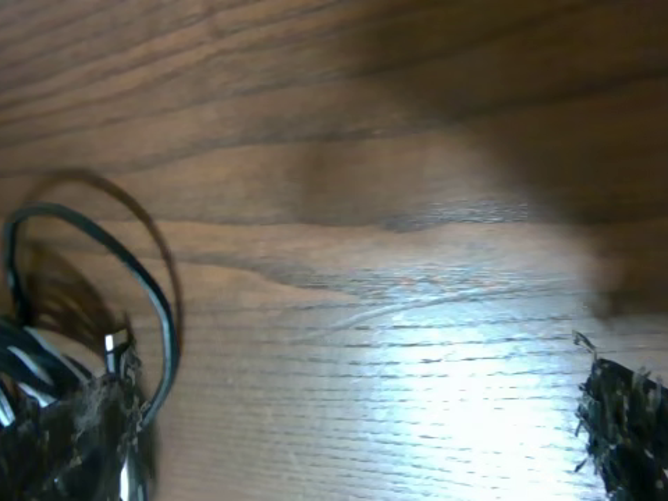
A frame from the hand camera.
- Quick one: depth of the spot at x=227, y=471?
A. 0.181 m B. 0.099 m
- A
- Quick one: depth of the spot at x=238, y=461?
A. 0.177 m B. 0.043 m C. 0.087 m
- A
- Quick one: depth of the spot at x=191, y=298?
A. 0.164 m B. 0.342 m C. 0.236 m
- A
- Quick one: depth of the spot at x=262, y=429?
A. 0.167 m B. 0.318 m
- A
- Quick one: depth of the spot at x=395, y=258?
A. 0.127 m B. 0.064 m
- A
